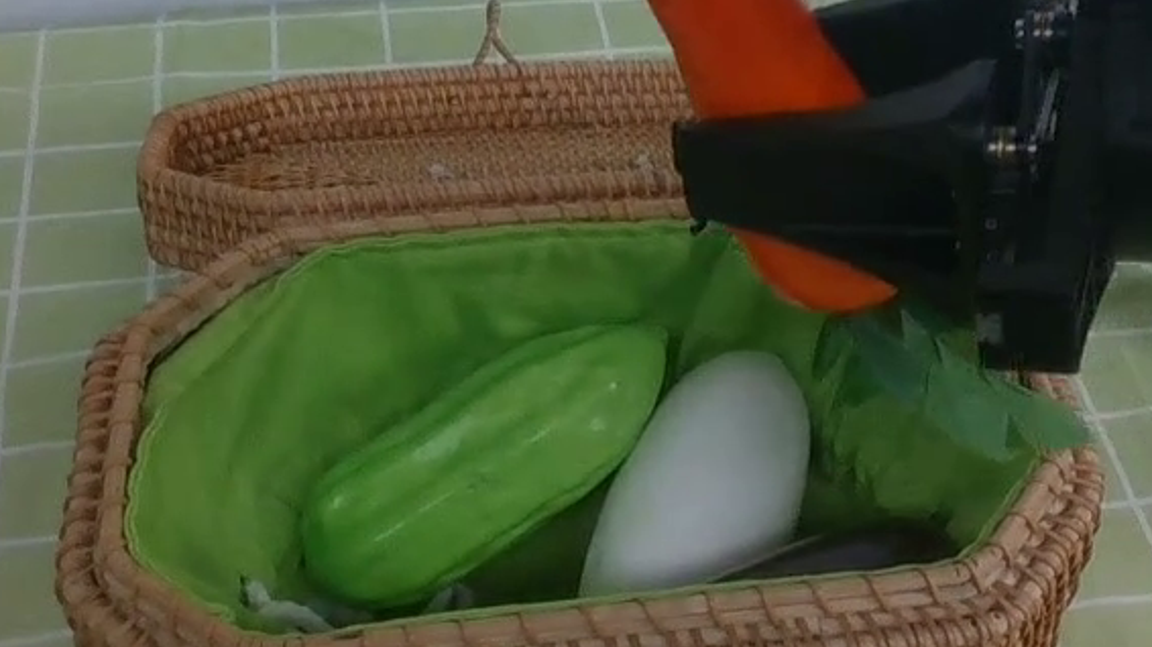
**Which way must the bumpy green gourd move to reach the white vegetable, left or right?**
right

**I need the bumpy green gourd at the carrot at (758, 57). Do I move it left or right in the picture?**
right

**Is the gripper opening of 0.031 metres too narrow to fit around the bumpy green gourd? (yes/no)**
yes

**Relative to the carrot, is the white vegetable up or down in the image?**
down

